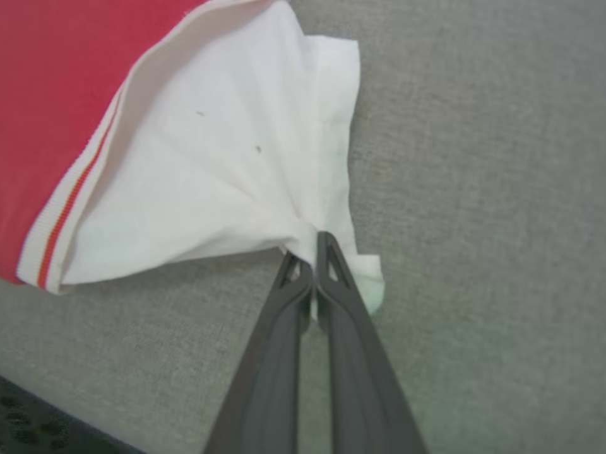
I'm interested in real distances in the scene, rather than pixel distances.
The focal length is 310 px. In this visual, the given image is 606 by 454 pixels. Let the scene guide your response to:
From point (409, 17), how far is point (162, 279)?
172mm

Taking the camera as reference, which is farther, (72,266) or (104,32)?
(104,32)

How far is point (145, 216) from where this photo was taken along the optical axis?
118 mm

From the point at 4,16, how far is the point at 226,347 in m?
0.20

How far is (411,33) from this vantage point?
0.15 metres

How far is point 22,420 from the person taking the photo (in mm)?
114

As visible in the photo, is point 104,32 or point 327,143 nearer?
point 327,143

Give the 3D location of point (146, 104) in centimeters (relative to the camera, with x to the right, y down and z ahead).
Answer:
(-6.5, -5.1, 12.8)

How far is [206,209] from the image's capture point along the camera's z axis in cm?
11.4

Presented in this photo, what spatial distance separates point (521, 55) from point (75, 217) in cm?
21.8

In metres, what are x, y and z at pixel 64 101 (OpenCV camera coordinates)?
(-0.108, -0.057, 0.138)

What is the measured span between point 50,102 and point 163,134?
63 mm

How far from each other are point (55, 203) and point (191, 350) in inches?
3.17

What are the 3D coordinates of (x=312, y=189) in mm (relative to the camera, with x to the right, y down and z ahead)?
(3, -14, 112)

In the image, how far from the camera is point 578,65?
15.1cm

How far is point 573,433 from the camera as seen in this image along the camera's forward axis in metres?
0.11

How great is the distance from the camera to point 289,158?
115 mm

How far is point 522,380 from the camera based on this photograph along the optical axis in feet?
0.38

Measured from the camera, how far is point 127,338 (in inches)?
4.81

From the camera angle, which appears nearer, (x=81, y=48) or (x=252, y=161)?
(x=252, y=161)

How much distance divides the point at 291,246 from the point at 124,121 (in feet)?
0.29
